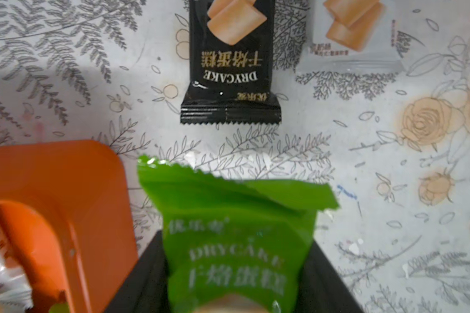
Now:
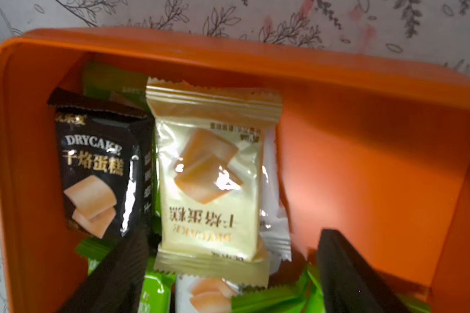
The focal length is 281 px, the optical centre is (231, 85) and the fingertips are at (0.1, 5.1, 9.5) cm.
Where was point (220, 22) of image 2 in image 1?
out of view
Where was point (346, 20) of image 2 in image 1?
[23, 121]
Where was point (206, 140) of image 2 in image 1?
out of view
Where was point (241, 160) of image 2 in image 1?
out of view
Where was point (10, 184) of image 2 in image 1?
out of view
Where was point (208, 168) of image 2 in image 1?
out of view
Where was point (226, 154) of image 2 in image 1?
out of view
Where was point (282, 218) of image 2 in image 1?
[18, 276]
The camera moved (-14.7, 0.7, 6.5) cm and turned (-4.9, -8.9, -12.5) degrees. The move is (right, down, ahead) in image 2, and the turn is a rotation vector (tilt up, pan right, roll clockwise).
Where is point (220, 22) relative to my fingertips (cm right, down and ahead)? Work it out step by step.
In image 1: out of view, so can't triangulate
Estimated depth ≈ 13.3 cm
Right of the camera ≈ -0.5 cm
Down from the camera ≈ -2.8 cm
From the fingertips = (right, down, depth) − fingertips = (-0.5, -2.8, 13.3) − (0.1, 5.1, 9.5) = (-0.6, -7.9, 3.8) cm
Between the fingers? no
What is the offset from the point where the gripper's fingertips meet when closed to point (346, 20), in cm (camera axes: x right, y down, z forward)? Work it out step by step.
In image 1: (23, 121)
Lens distortion: small
Without the rotation = (23, 121) rotated by (4.9, 8.9, 12.5) degrees = (84, 58)
Parallax in x = 84 − 346 = -262 px
Pixels from centre = 84 − 231 = -147 px
Depth = (focal length × move right − pixels from centre × move ahead) / parallax = (281 × (-14.7) − (-147) × 6.5) / (-262) = (-4130.7 − (-955.5)) / (-262) = -3175.2 / (-262) = 12.1 cm
Right of the camera ≈ 4.9 cm
Down from the camera ≈ -2.6 cm
From the fingertips = (right, down, depth) − fingertips = (4.9, -2.6, 12.1) − (0.1, 5.1, 9.5) = (4.8, -7.7, 2.6) cm
Between the fingers? no
